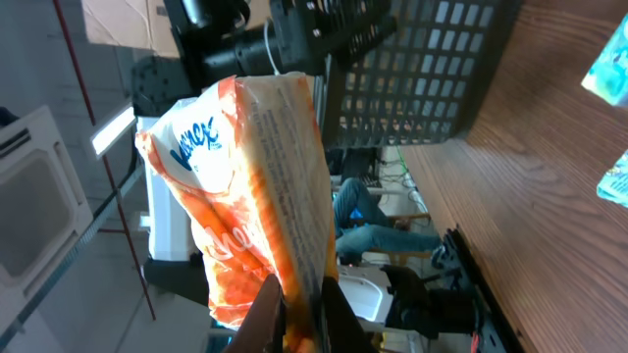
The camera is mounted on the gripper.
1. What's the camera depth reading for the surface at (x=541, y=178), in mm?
Approximately 390 millimeters
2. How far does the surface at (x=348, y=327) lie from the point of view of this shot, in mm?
Approximately 63 millimeters
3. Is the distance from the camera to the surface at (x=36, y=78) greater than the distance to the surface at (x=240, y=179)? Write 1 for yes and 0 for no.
1
